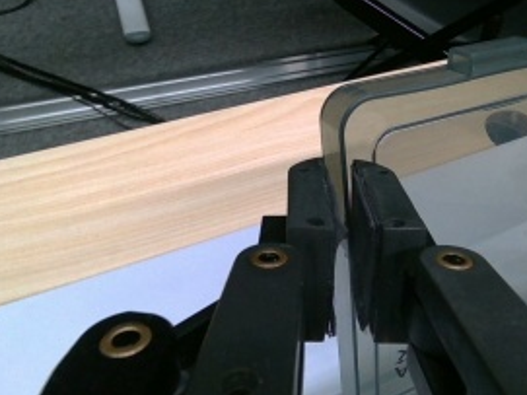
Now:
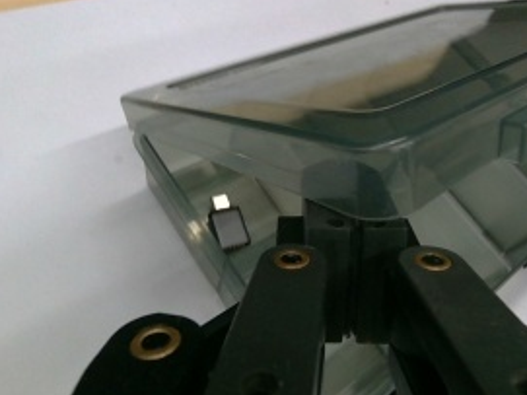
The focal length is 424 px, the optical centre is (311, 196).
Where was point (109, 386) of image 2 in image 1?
on the gripper
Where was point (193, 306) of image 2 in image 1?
out of view
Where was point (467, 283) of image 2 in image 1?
on the gripper
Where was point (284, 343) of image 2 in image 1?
on the gripper
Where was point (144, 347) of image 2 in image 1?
on the gripper
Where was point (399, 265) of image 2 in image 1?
on the gripper
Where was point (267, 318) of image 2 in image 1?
on the gripper
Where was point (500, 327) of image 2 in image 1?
on the gripper
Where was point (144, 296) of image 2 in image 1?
out of view
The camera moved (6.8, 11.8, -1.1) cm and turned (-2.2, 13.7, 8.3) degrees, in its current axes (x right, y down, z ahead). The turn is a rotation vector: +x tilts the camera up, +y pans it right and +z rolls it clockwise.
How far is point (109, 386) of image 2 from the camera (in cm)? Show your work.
Match in image 1: it moves with the camera, so can't triangulate
Depth ≈ 5.3 cm
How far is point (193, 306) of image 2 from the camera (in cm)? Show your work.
Match in image 1: out of view, so can't triangulate
Depth ≈ 17.1 cm
